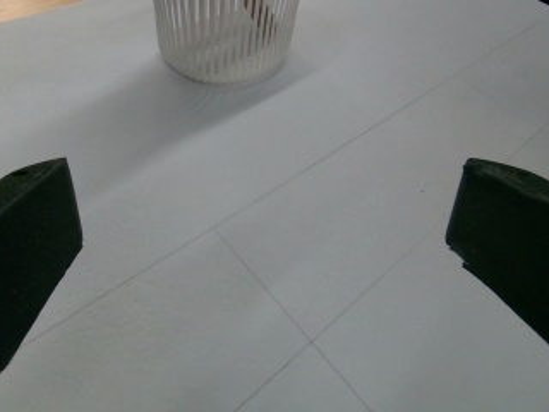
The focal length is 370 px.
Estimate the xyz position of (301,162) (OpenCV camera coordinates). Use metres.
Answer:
(0.020, -0.034, 0.292)

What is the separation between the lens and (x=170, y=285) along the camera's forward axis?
21.8 cm

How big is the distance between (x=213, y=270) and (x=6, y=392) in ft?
0.40

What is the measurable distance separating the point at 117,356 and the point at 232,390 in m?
0.06

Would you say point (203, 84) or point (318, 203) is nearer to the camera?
point (318, 203)

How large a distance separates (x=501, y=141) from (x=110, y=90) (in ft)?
1.12

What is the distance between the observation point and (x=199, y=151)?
0.920 feet

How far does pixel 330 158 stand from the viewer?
11.77 inches

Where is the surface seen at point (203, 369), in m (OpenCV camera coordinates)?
(-0.038, 0.088, 0.196)

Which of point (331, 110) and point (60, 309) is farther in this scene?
point (331, 110)

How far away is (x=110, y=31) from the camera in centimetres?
34.7

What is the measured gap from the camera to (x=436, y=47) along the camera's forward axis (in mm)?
418

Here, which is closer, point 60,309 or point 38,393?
point 38,393

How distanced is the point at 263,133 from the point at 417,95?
16.2 cm

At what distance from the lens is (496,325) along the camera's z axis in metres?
0.24

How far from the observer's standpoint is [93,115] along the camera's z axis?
0.28 metres

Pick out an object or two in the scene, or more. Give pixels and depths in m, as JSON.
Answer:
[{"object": "basket", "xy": [227, 38], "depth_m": 0.287}]

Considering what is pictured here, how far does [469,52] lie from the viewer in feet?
1.38
